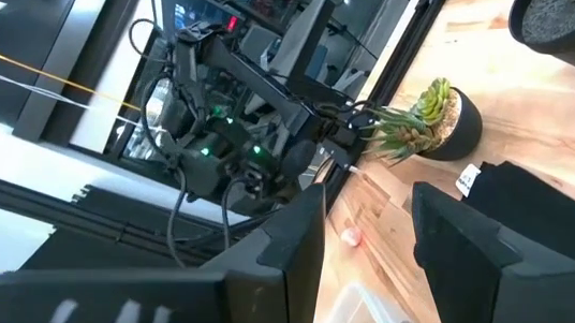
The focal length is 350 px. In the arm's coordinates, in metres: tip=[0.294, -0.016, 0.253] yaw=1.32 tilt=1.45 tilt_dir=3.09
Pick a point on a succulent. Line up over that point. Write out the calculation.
Succulent: at (430, 107)
Spot straight below the gripper: below the picture
Gap right in the picture ≈ -0.066 m
Gap up in the picture ≈ 0.322 m
Picture right, in the arm's axes = (cos(yaw), sin(yaw)) = (cos(1.32), sin(1.32)) = (0.248, 0.969)
Picture up, in the arm's axes = (-sin(yaw), cos(yaw)) = (-0.969, 0.248)
Move = gap right × picture right + gap up × picture up = -0.066 × (0.248, 0.969) + 0.322 × (-0.969, 0.248) = (-0.328, 0.016) m
Target = tip + move = (0.294, -0.016) + (-0.328, 0.016) = (-0.034, 0.000) m
Distance to move = √((-0.328)² + 0.016²) = 0.328 m
Lined up to begin with (within 0.02 m)? 0.328 ≥ 0.02, so no
